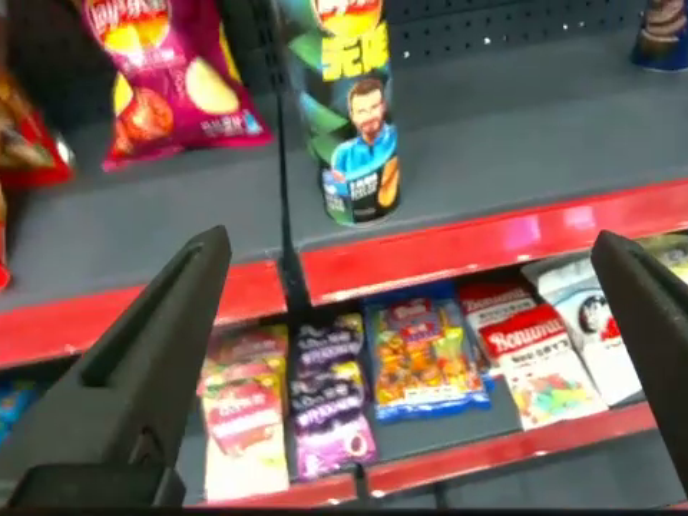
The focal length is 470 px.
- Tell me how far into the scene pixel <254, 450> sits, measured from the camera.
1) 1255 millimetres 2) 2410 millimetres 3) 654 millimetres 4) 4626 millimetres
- 3
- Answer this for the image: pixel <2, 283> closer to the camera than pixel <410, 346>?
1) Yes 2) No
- 1
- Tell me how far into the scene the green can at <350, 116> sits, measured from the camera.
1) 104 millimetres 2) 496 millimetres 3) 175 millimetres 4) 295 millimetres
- 4
